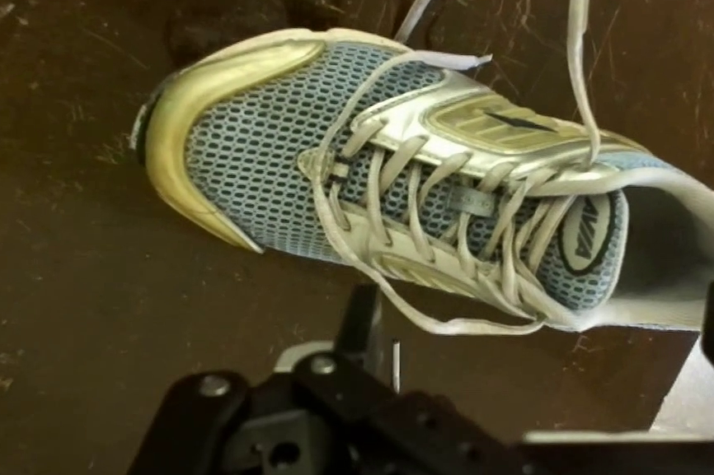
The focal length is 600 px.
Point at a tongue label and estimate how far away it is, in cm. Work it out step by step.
Pixel: (589, 220)
Endpoints: (585, 197), (585, 273)
Apparent span = 273 - 197 = 76 px
Physical span ≈ 3.0 cm
Depth = focal length × physical span / apparent span = 600 × 3.0 / 76 = 23.7 cm
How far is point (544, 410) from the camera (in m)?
0.383
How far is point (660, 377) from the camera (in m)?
0.399
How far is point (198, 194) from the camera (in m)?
0.235
